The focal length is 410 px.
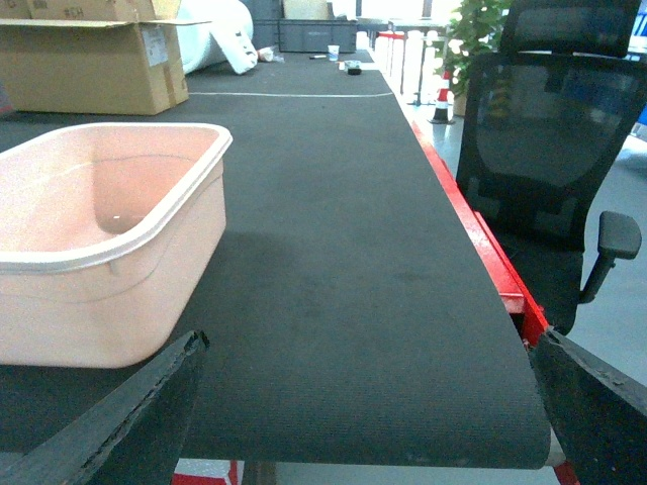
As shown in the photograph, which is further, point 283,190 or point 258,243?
point 283,190

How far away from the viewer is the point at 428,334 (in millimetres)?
417

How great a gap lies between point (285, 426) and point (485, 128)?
124.5 centimetres

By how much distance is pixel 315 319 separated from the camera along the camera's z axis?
0.435m

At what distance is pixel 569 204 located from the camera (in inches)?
48.40

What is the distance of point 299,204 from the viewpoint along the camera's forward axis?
688 mm

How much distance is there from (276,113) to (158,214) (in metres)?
0.992

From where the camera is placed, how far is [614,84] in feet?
3.573

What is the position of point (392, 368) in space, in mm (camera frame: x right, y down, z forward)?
(58, 112, 382)

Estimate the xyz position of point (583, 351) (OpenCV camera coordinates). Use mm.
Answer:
(54, 22, 87)

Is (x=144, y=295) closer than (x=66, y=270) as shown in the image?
No

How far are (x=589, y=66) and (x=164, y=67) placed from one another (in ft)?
4.029

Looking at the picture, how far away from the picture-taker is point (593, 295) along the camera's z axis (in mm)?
1122

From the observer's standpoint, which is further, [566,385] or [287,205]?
[287,205]

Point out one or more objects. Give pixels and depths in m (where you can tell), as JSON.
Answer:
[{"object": "box", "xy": [110, 292], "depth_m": 0.305}, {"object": "black office chair", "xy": [551, 151]}]

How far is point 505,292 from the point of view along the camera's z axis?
48.3 centimetres

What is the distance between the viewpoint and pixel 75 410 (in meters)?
0.347

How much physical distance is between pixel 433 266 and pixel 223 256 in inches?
10.83
